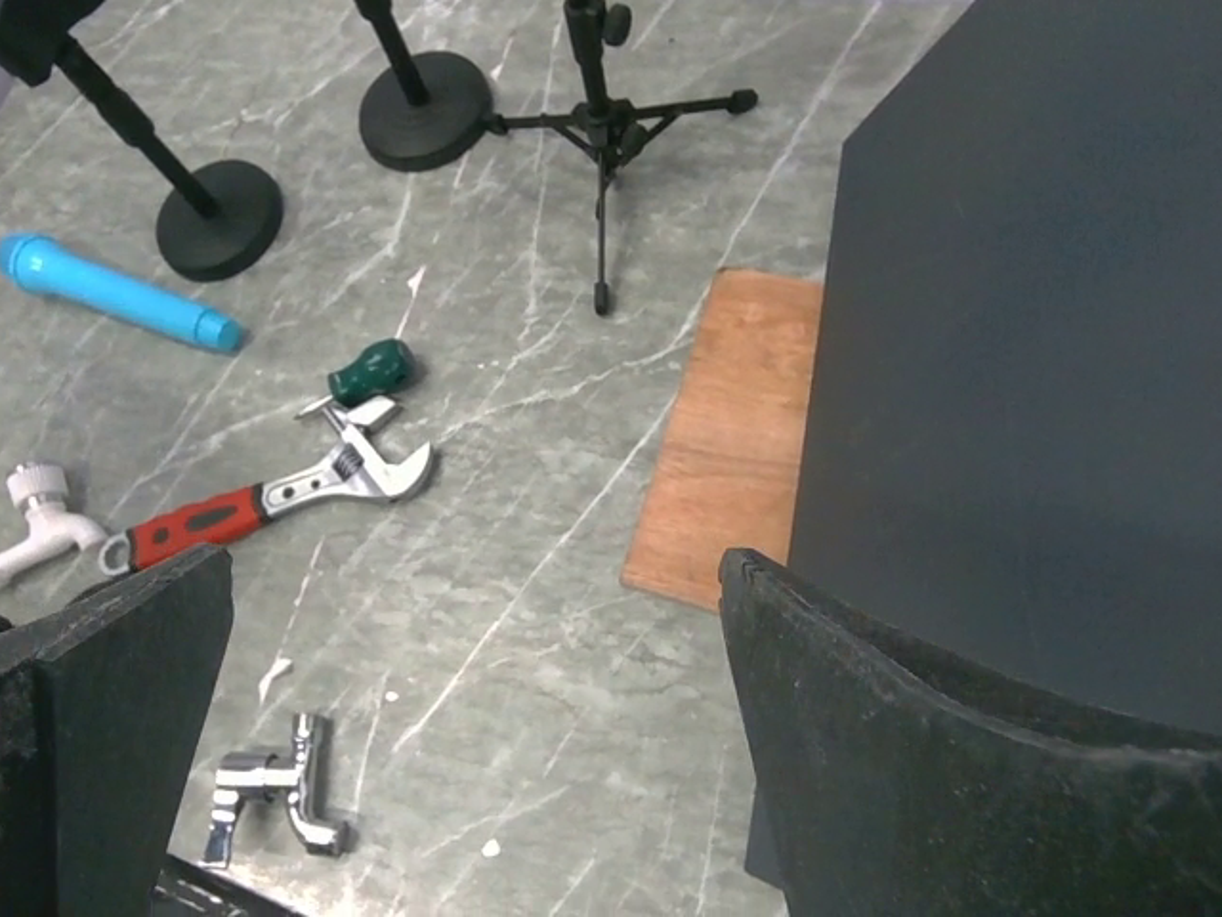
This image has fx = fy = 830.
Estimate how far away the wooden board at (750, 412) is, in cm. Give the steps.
Physical size ≈ 21.7 cm
Edges: (692, 603), (791, 280)
Apparent size = √((791 − 692)² + (603 − 280)²) = 338 px
Distance from the camera = focal length × physical size ÷ apparent size = 830 × 21.7 ÷ 338 = 53.3 cm
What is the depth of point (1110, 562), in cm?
25.1
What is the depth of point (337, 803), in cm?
50.1
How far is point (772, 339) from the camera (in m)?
0.520
